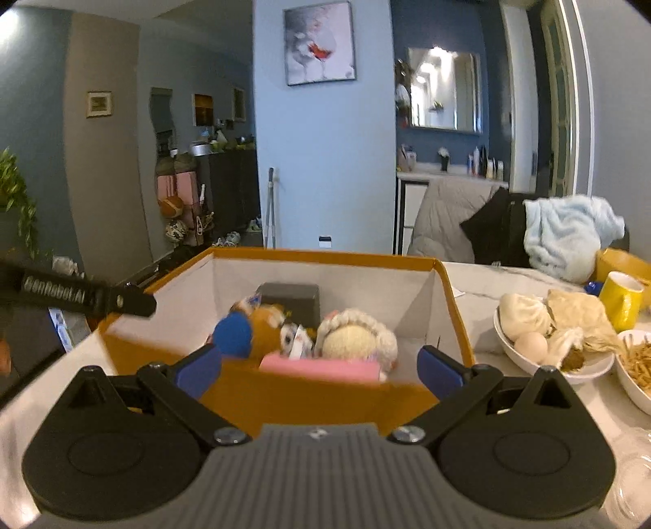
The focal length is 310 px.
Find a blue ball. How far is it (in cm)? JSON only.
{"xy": [233, 334], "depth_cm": 25.1}
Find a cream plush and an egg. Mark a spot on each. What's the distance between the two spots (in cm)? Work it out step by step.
Cream plush: at (356, 338), depth ≈ 28.7 cm
Egg: at (541, 338), depth ≈ 28.0 cm
Offset in the image plane ≈ 22.0 cm
Depth offset = 28.7 - 28.0 = 0.7 cm
Straight-line distance = √(offset in the image plane² + depth offset²) = √(22.0² + 0.7²) = 22.0 cm
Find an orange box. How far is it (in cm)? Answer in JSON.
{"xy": [309, 401], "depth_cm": 17.5}
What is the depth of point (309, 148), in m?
1.88
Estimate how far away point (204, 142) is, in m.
2.84
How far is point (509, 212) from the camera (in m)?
0.67
